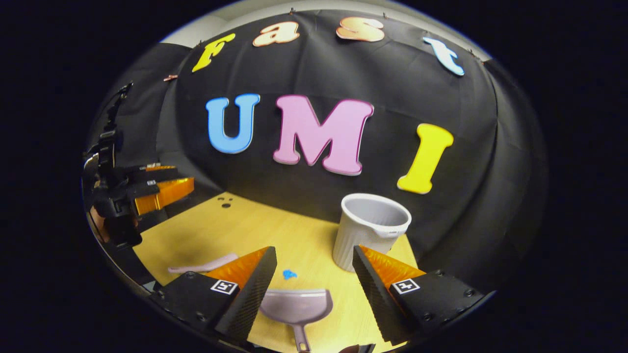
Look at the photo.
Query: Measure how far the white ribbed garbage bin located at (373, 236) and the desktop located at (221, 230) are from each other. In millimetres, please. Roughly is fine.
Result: 576 millimeters
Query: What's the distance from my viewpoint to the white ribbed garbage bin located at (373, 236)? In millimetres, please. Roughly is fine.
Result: 339 millimeters
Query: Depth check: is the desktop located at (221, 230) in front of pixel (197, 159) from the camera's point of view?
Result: yes
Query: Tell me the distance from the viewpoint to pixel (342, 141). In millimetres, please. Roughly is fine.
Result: 512 millimeters
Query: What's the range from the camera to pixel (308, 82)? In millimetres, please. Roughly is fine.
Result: 444 millimeters
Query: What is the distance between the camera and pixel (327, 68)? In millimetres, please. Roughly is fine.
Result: 404 millimeters
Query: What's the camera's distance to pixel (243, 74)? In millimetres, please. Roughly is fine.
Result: 478 millimeters
